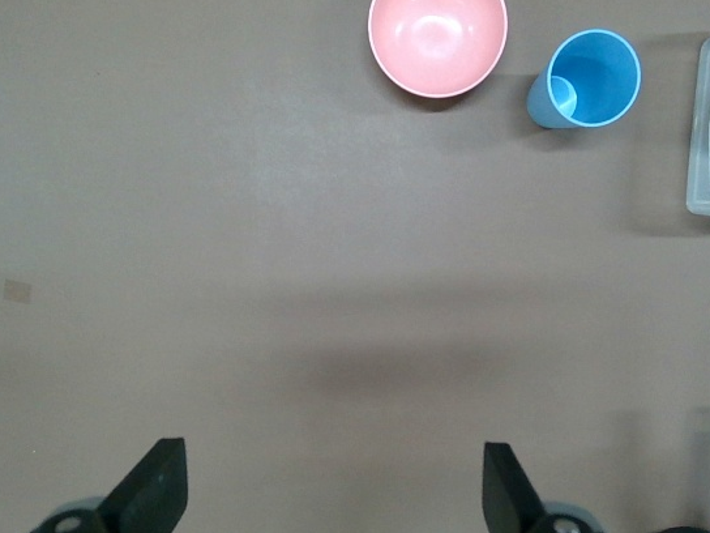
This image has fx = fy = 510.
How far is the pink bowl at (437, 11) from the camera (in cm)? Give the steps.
Real size ~ 13.6 cm
Edge pixels: (368, 25), (507, 25)
Apparent size = 507 - 368 = 139 px
Depth = focal length * real size / apparent size = 510 * 13.6 / 139 = 49.9 cm
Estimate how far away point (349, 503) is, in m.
0.607
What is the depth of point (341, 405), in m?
0.591
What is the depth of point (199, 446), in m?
0.597
